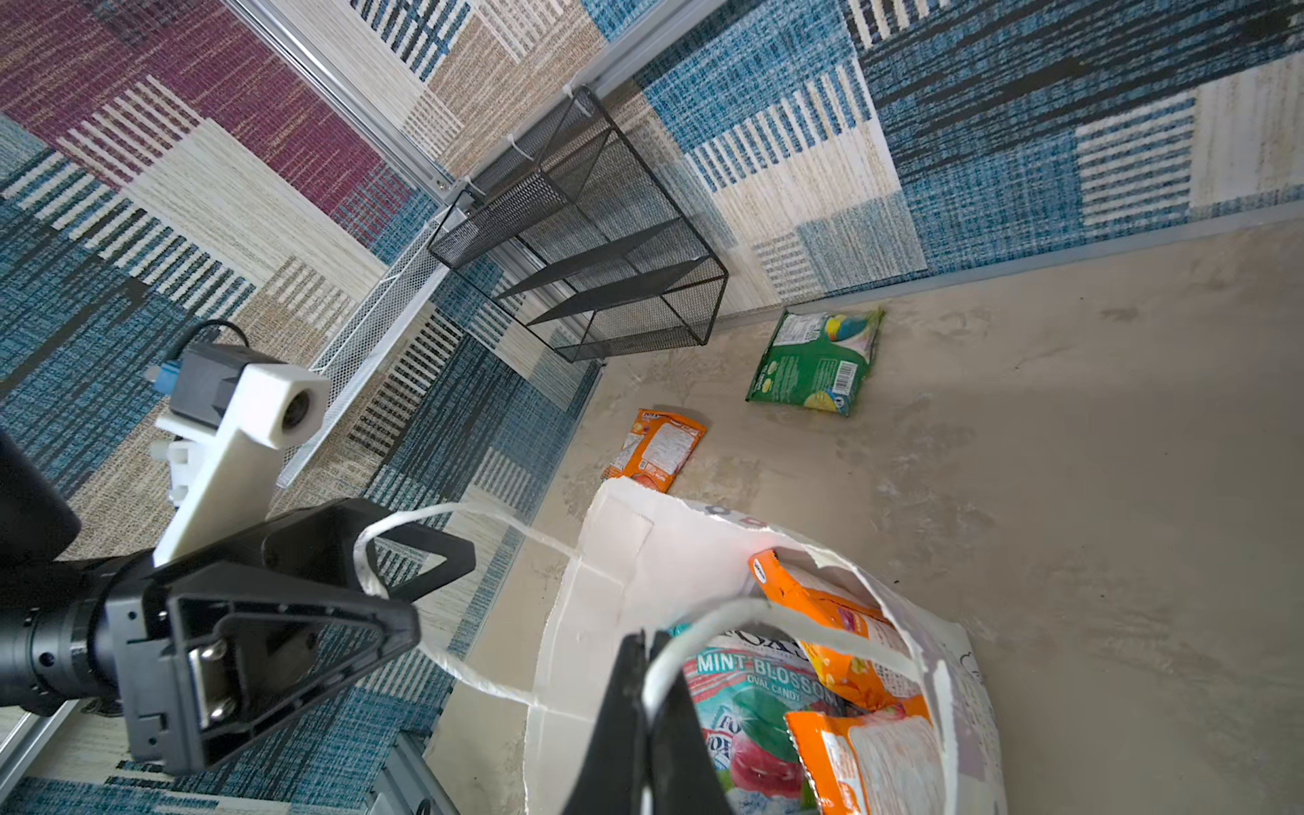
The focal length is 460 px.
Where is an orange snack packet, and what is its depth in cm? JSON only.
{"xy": [663, 437], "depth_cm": 67.0}
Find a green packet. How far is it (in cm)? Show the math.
Pixel: (817, 360)
Opposite edges: (767, 347), (871, 363)
Span in pixels = √((871 − 767)² + (363 − 347)²) = 105 px
Real span ≈ 13.3 cm
Depth = focal length × real span ÷ span in pixels = 460 × 13.3 ÷ 105 = 58.3 cm
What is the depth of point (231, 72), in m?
0.615
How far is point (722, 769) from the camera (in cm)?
25.0
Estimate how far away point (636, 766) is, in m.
0.063
